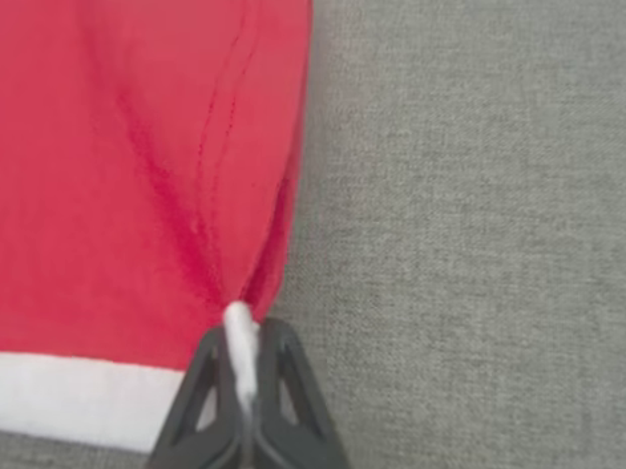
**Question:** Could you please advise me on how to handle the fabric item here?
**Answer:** Grip it gently by the edge and lift slowly so it doesn't bunch up or slip.

**Question:** Distance from pixel (x=398, y=138) to the point at (x=243, y=154)? Answer in a sentence.
**Answer:** The distance of the point at (x=243, y=154) from pixel (x=398, y=138) is about 0.04 m.

**Question:** Depth to the point at (x=243, y=154), please. Answer in a sentence.
**Answer:** From the lens, the point at (x=243, y=154) is about 0.16 m away.

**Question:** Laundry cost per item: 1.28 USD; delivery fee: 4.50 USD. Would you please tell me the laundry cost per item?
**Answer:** 1.28 USD

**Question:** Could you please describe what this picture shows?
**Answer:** A dark gripper with a whitish piece between its jaws is at the edge of a red cloth with a white band, which lies on a grey woven-looking surface.

